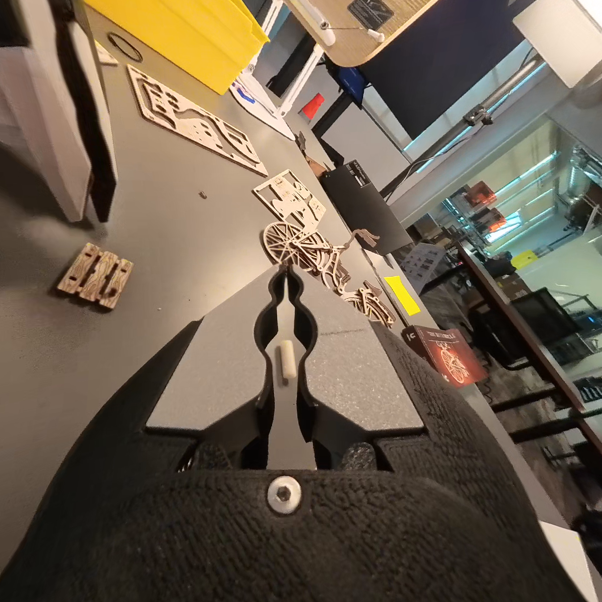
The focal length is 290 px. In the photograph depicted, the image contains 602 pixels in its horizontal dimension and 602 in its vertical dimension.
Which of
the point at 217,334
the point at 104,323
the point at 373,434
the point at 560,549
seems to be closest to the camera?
the point at 373,434

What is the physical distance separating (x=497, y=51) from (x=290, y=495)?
2.562m

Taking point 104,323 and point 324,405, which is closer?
point 324,405

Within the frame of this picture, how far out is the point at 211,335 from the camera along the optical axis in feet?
0.293

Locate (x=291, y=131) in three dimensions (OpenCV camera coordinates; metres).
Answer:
(-0.024, -0.375, 0.632)

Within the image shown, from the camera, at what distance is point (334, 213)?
0.523 m

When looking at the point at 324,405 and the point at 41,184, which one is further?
the point at 41,184

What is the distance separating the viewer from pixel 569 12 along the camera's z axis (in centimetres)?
54.5

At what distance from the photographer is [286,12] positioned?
81.49 inches

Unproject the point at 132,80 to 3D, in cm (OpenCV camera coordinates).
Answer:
(-17.0, -22.1, 27.6)

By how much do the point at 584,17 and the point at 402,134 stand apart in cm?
413.5

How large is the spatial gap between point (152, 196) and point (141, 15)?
293 millimetres

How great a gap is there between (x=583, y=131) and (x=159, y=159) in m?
5.658

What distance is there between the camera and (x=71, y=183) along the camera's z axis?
0.124 m

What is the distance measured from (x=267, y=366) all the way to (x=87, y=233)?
14.8cm

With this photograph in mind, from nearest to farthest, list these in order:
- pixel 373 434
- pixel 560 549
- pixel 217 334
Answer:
pixel 373 434, pixel 217 334, pixel 560 549

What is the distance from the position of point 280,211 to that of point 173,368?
11.96 inches

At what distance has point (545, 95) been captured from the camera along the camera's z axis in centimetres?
404.1

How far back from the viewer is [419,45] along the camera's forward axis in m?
1.559

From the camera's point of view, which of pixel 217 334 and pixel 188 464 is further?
pixel 217 334

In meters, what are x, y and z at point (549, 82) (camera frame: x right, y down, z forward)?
(3.332, -2.949, 4.015)

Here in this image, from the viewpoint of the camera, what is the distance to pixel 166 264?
0.187m

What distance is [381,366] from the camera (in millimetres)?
81
